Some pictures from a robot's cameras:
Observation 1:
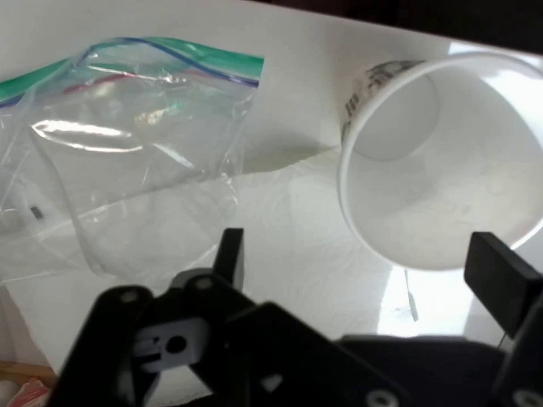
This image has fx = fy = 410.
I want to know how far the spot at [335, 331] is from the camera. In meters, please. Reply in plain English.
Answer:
It's about 0.331 m away.
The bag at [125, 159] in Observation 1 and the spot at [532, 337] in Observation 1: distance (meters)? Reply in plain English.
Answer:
The distance is about 0.249 m.
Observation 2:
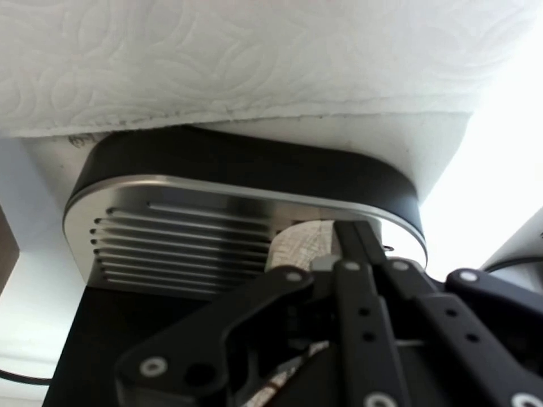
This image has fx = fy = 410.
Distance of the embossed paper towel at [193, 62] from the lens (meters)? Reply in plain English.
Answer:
Close to 0.171 m.
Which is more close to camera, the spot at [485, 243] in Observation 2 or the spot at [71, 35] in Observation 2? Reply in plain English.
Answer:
The spot at [71, 35] in Observation 2 is in front.
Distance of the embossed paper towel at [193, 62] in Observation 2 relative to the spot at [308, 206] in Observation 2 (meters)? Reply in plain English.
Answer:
I'd say 0.080 m.
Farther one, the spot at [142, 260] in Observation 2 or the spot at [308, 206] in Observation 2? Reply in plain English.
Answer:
The more distant is the spot at [142, 260] in Observation 2.
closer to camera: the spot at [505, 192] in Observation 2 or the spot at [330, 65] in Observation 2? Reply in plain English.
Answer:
The closer one is the spot at [330, 65] in Observation 2.
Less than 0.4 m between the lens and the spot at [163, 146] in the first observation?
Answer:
yes
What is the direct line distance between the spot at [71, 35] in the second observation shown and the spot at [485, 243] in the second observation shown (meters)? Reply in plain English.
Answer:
I'd say 0.264 m.
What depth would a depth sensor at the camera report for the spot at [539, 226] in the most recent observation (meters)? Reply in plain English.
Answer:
0.257 m, roughly.
